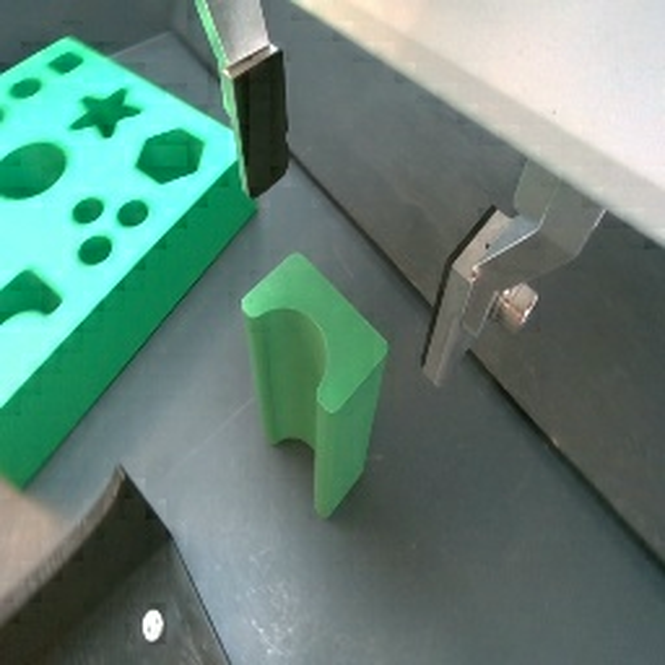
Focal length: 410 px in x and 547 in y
depth of pixel x=406, y=245 relative to pixel x=645, y=406, how much more
Reply in plain English. -> Pixel x=406, y=245 is 0.086m farther back.
Length of the straight line joining pixel x=268, y=416 and pixel x=645, y=406? Reply in plain English. -> Around 0.213m.
What depth would a depth sensor at the camera report for pixel x=268, y=416? Reply in plain English. -> Approximately 0.234m.
